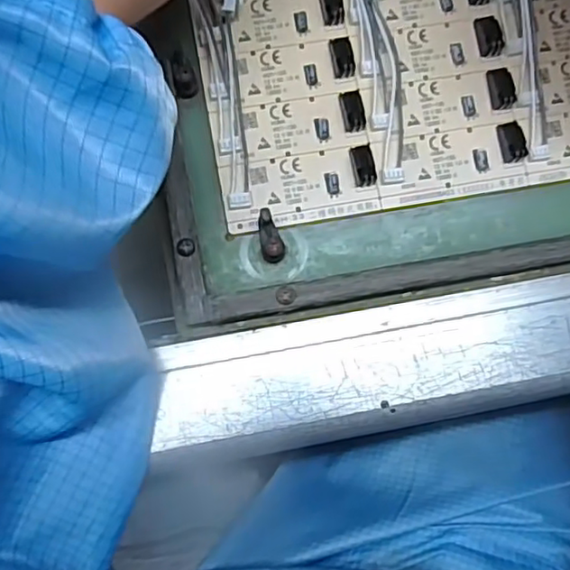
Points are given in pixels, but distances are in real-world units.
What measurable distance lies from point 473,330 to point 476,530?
0.245m

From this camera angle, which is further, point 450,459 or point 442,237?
point 450,459

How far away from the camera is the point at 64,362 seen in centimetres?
18.1

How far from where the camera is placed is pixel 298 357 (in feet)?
0.779

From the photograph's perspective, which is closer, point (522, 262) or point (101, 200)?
point (101, 200)

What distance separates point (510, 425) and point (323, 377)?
28.2 centimetres

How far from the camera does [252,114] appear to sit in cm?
25.8

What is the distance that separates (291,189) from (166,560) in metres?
0.292

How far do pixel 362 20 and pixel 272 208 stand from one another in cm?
9.1

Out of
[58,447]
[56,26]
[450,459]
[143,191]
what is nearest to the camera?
[56,26]

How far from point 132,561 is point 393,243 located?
293 mm

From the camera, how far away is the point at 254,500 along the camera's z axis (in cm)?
45.6

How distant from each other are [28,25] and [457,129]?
180 mm

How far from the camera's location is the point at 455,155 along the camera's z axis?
0.856 ft

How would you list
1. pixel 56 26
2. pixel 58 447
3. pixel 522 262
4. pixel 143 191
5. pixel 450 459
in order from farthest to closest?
1. pixel 450 459
2. pixel 522 262
3. pixel 58 447
4. pixel 143 191
5. pixel 56 26

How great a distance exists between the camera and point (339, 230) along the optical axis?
0.253 meters

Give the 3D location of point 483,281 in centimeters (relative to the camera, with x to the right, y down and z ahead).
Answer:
(8.5, -0.1, 25.5)

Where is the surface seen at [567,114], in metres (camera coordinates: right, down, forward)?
(0.124, -0.075, 0.266)

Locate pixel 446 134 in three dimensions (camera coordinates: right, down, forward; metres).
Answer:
(0.070, -0.065, 0.262)

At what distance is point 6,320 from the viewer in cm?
18.1

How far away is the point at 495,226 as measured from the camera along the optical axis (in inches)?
10.19

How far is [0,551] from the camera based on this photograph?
22.4 cm

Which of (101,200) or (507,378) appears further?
(507,378)
